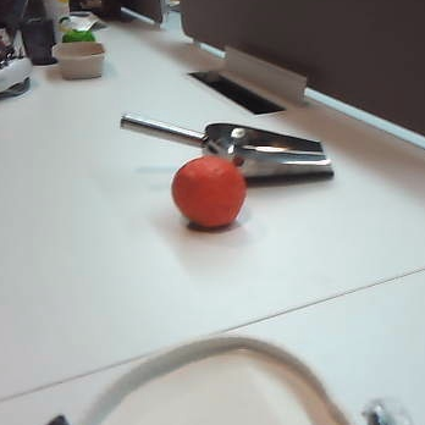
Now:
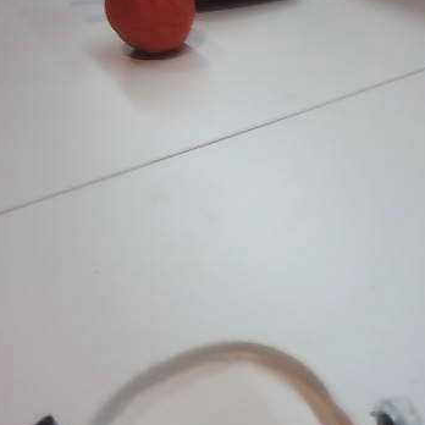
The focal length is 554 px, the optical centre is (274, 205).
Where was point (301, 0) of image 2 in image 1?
[333, 183]
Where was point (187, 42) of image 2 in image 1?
[237, 219]
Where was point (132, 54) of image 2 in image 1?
[188, 226]
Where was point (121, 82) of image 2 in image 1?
[178, 253]
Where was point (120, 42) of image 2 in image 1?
[179, 215]
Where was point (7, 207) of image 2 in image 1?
[78, 372]
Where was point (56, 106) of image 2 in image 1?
[122, 274]
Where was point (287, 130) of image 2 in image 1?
[321, 315]
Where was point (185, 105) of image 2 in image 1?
[232, 282]
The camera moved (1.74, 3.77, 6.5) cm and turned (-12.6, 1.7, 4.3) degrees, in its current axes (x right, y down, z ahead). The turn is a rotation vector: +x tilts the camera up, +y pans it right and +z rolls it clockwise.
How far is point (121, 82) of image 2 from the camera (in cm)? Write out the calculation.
Same point in image 1: (178, 253)
Lens distortion: small
Without the rotation = (178, 253) rotated by (12.6, -1.7, -4.3) degrees = (160, 138)
Disparity in y = 138 − 82 = 56 px
Pixels from centre = 138 − 205 = -67 px
Depth = (focal length × move down − pixels from centre × move ahead) / disparity = (554 × 3.77 − (-67) × 6.5) / 56 = (2088.58 − (-435.5)) / 56 = 2524.08 / 56 = 45.1 cm
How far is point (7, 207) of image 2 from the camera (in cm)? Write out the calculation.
Same point in image 1: (78, 372)
Lens distortion: small
Without the rotation = (78, 372) rotated by (12.6, -1.7, -4.3) degrees = (76, 261)
Disparity in x = 76 − 7 = 69 px
Pixels from centre = 76 − 274 = -198 px
Depth = (focal length × move right − pixels from centre × move ahead) / disparity = (554 × 1.74 − (-198) × 6.5) / 69 = (963.96 − (-1287)) / 69 = 2250.96 / 69 = 32.6 cm
